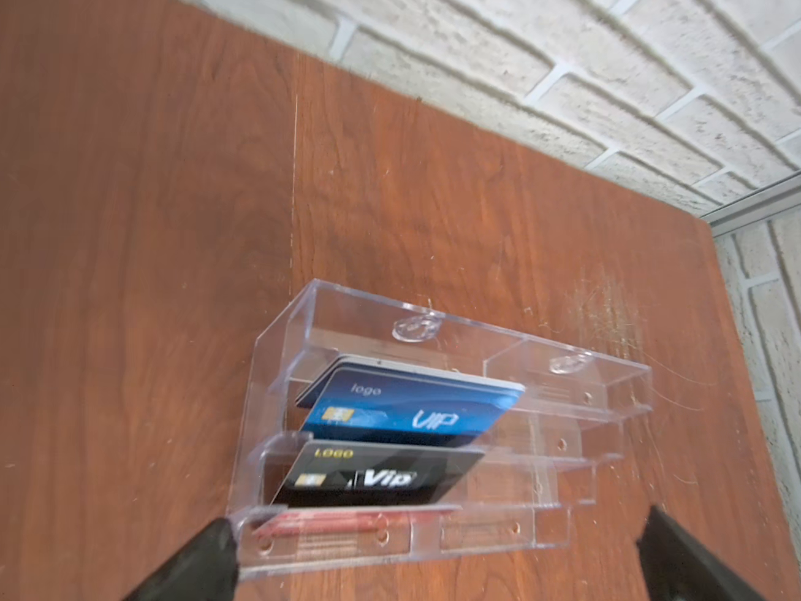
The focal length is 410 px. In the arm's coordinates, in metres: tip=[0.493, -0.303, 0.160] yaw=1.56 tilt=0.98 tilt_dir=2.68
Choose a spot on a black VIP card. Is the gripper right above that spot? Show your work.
Black VIP card: pixel (342, 474)
Spot straight below the gripper: (304, 501)
Error right in the image ≈ 0.011 m
Error up in the image ≈ 0.010 m
Image right, in the arm's axes = (cos(yaw), sin(yaw)) = (cos(1.56), sin(1.56)) = (0.011, 1.000)
Image up, in the arm's axes = (-sin(yaw), cos(yaw)) = (-1.000, 0.011)
Move = error right · image right + error up · image up = 0.011 · (0.011, 1.000) + 0.010 · (-1.000, 0.011) = (-0.010, 0.011) m
Target = tip + move = (0.493, -0.303) + (-0.010, 0.011) = (0.483, -0.292) m
Distance to move = √((-0.010)² + 0.011²) = 0.015 m
Lined up (within 0.02 m)? 0.015 < 0.02, so yes
